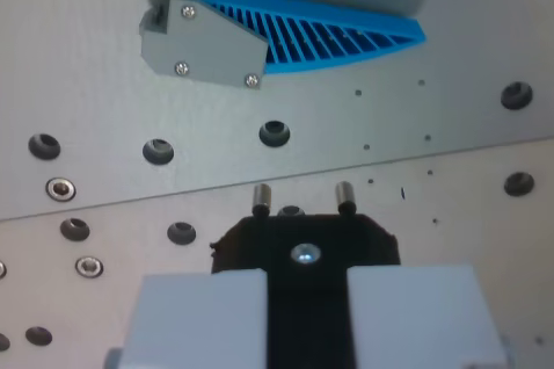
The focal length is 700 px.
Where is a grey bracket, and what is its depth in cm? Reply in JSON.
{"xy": [192, 43], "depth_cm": 34.5}
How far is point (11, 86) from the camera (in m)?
0.399
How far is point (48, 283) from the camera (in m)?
0.465
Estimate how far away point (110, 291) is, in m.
0.469
